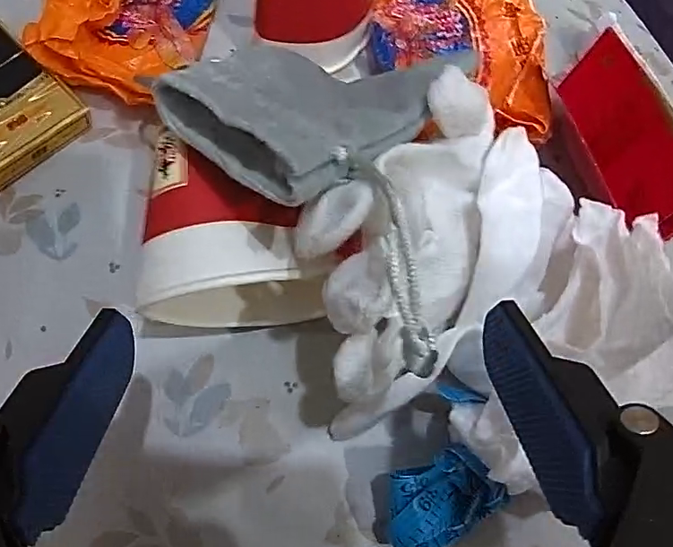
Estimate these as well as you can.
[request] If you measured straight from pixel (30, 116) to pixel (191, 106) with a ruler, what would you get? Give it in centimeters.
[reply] 8.7 centimeters
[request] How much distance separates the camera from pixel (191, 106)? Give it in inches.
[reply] 5.9 inches
